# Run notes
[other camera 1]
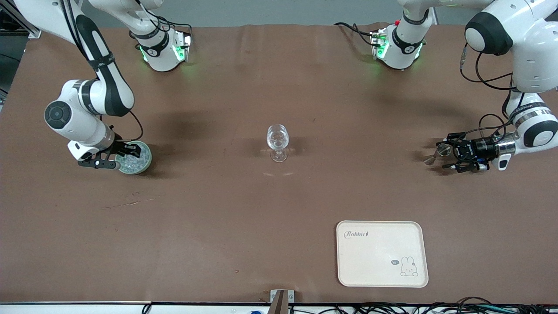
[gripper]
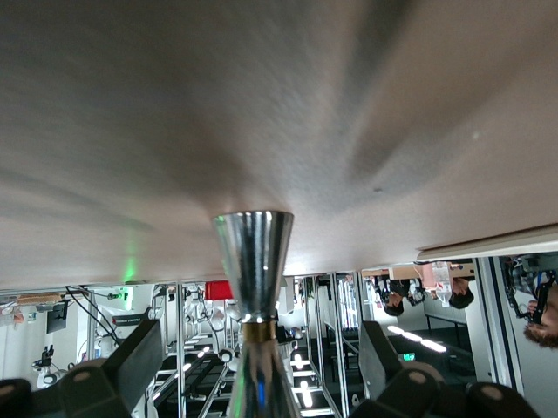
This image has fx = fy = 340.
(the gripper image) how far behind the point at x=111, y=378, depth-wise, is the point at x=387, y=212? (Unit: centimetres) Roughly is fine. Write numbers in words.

Six centimetres

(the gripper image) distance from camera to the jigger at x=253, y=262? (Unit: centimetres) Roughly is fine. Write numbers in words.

Fifteen centimetres

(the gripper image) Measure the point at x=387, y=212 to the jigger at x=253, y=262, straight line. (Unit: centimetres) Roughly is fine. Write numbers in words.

Seven centimetres

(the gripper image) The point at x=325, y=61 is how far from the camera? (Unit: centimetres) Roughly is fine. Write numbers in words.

Five centimetres

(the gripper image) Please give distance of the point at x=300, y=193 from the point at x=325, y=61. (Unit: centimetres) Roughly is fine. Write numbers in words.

Eight centimetres

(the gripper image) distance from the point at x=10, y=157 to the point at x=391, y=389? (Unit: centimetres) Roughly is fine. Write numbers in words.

Eleven centimetres

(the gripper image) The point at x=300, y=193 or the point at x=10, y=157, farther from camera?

The point at x=300, y=193

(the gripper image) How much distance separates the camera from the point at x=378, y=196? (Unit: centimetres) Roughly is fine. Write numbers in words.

Fourteen centimetres

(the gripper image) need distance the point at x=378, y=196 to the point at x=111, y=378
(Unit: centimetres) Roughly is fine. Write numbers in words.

Twelve centimetres

